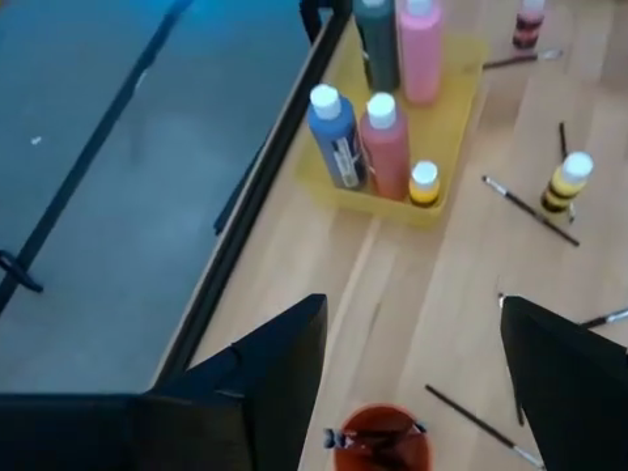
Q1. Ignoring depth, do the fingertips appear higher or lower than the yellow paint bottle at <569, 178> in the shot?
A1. Lower.

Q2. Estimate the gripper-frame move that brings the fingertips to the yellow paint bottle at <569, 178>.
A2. Right: 19.0 centimetres, down: 3.4 centimetres and forward: 33.3 centimetres.

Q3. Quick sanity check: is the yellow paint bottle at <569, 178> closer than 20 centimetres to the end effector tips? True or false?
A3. False.

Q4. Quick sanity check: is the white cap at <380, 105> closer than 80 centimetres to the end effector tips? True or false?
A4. True.

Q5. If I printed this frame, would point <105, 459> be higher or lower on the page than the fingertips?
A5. Lower.

